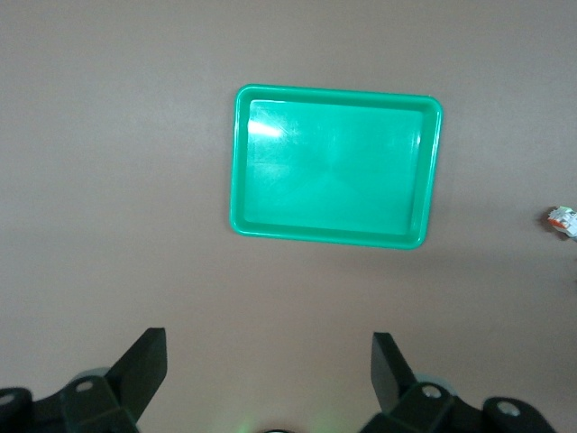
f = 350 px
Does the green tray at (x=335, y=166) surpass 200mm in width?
yes
